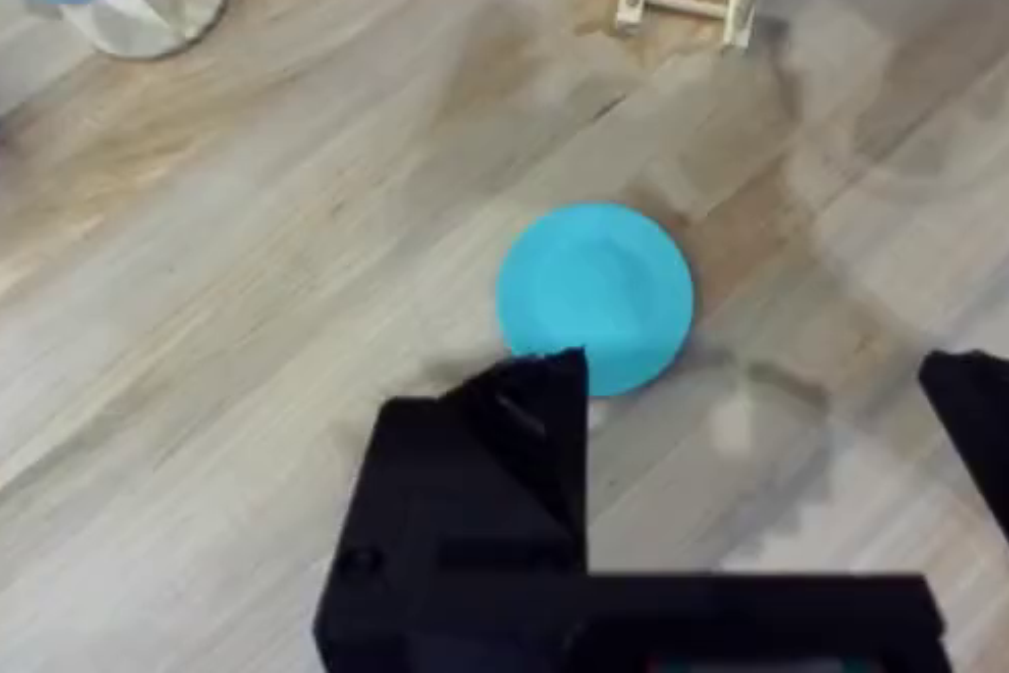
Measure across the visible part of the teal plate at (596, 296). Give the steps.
Real span ≈ 11.6 cm
Edges: (510, 248), (685, 340)
Span in the image = √((685 - 510)² + (340 - 248)²) = 198 px
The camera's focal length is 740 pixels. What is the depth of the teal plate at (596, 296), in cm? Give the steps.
Depth = focal length · real span / span in the image = 740 · 11.6 / 198 = 43.4 cm
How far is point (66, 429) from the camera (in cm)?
41.7
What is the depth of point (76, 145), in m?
0.444
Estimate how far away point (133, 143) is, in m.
0.446
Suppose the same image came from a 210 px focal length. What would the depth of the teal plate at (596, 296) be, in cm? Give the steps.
Depth = focal length · real span / span in the image = 210 · 11.6 / 198 = 12.3 cm
